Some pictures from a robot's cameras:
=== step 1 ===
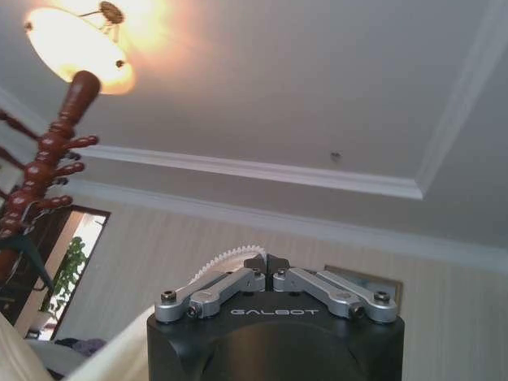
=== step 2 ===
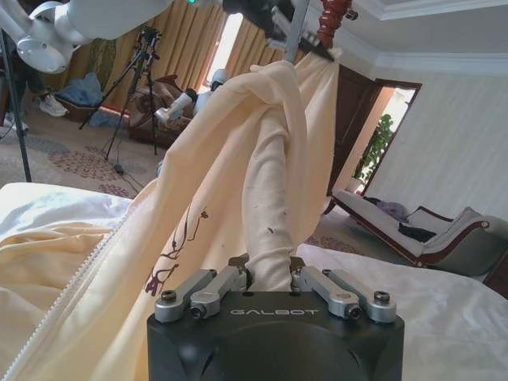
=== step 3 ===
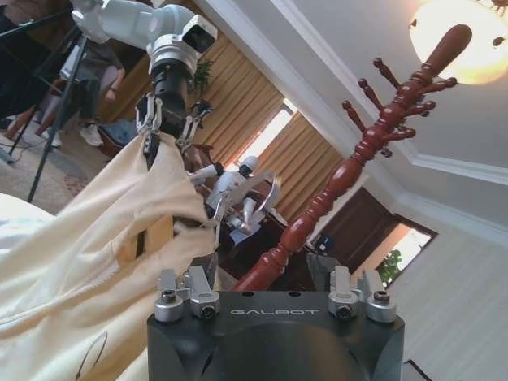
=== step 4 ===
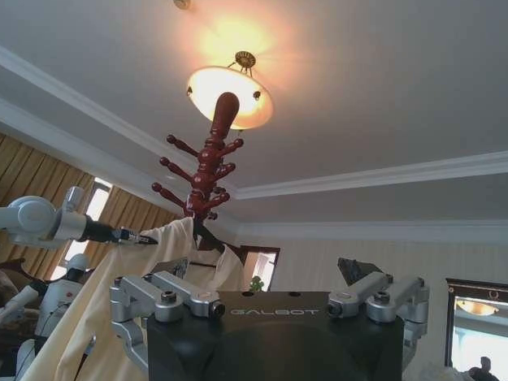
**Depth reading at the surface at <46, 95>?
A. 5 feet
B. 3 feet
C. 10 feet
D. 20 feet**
C. 10 feet

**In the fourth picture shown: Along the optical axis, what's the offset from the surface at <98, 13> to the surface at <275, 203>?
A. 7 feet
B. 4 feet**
A. 7 feet

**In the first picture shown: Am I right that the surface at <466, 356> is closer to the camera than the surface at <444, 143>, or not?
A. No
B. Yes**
A. No

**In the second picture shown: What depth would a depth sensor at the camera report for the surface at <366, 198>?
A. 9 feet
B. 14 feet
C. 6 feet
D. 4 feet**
B. 14 feet

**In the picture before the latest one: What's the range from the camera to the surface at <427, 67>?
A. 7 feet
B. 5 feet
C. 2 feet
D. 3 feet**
D. 3 feet

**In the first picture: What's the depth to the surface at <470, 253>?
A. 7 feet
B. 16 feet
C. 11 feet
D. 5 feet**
C. 11 feet

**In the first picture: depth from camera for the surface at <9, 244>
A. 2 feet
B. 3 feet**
B. 3 feet

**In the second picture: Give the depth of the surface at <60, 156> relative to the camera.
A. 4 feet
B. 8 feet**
B. 8 feet

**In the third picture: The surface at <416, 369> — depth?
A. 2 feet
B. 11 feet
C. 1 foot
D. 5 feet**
B. 11 feet

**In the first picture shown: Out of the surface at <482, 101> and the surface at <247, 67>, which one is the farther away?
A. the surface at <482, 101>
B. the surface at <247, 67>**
B. the surface at <247, 67>

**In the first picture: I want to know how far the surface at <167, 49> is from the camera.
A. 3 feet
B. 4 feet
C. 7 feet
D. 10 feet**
C. 7 feet

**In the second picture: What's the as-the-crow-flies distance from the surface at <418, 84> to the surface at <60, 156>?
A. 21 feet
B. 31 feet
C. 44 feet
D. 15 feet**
D. 15 feet

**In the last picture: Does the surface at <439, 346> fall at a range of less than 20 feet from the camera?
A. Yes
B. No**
A. Yes

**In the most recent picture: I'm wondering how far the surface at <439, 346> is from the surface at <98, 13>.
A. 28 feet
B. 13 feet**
B. 13 feet

